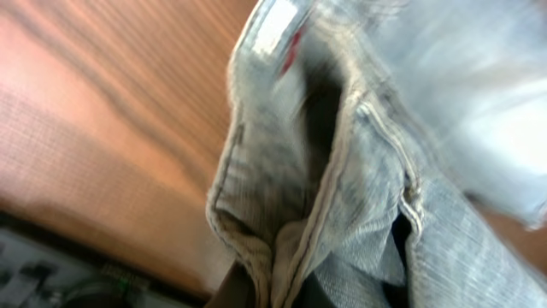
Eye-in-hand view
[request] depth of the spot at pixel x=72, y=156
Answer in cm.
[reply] 22 cm
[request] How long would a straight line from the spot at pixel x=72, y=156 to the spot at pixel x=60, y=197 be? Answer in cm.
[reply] 4 cm
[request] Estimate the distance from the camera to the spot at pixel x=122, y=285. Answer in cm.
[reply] 23 cm
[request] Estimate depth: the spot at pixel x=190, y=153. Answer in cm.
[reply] 24 cm
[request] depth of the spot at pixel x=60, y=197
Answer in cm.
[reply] 22 cm
